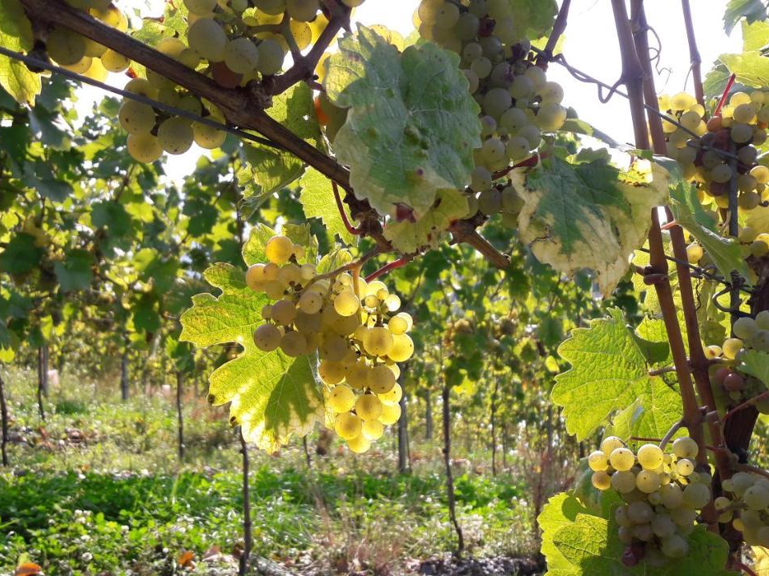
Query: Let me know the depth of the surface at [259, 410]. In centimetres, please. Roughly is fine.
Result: The estimated depth of the surface at [259, 410] from the camera is 54 cm.
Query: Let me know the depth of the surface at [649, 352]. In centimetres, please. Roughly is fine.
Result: The estimated depth of the surface at [649, 352] from the camera is 62 cm.
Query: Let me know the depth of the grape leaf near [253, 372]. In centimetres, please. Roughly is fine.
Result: The estimated depth of the grape leaf near [253, 372] from the camera is 54 cm.
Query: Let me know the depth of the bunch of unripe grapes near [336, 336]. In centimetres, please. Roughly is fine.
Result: The estimated depth of the bunch of unripe grapes near [336, 336] from the camera is 49 cm.
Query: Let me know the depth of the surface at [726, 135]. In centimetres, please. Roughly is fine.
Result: The estimated depth of the surface at [726, 135] from the camera is 66 cm.
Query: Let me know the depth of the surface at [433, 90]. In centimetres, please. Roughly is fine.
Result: The estimated depth of the surface at [433, 90] from the camera is 39 cm.
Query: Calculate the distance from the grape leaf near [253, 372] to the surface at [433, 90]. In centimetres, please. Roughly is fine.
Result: As the crow flies, the grape leaf near [253, 372] to the surface at [433, 90] is 22 cm.
